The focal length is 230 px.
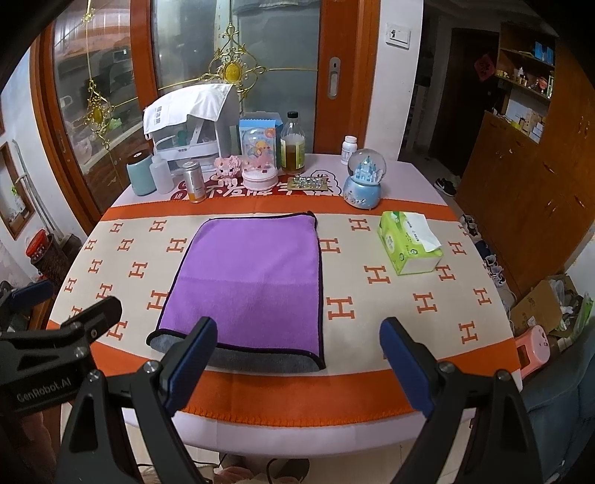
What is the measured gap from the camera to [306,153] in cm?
85.2

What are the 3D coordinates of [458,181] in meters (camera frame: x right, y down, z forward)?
(2.028, -0.944, 2.259)

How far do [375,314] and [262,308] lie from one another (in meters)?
0.197

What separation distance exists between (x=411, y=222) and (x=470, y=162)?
2084mm

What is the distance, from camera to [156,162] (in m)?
0.555

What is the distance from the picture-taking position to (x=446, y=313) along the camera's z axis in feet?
1.226

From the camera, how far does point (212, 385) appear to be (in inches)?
11.40

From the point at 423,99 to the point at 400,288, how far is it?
10.761ft

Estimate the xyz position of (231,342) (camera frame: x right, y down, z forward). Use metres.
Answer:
(-0.108, 0.139, 0.337)

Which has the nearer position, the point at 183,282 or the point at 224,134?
the point at 183,282

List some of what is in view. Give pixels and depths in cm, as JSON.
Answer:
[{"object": "tissue pack", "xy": [409, 242], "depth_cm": 41.2}, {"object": "snow globe", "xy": [364, 182], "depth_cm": 52.7}]

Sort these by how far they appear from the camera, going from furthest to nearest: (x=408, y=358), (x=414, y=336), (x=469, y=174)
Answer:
(x=469, y=174) > (x=414, y=336) > (x=408, y=358)

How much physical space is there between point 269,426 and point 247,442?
4.3cm

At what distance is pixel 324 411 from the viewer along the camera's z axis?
0.271 m

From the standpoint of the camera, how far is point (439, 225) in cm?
54.8

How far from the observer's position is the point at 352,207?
579mm

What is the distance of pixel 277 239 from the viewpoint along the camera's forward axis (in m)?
0.483

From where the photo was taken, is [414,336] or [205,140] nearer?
[414,336]
